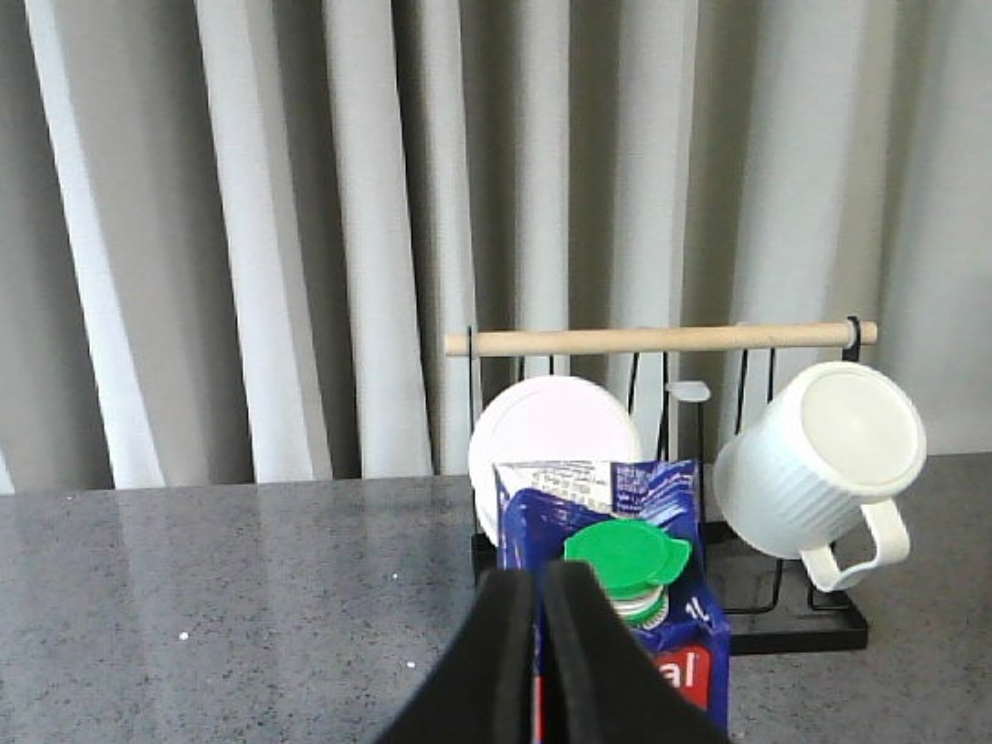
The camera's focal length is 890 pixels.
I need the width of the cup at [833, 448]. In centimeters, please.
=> Somewhere near 11.3 centimetres.
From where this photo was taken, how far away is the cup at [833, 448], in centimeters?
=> Estimated at 43.6 centimetres.
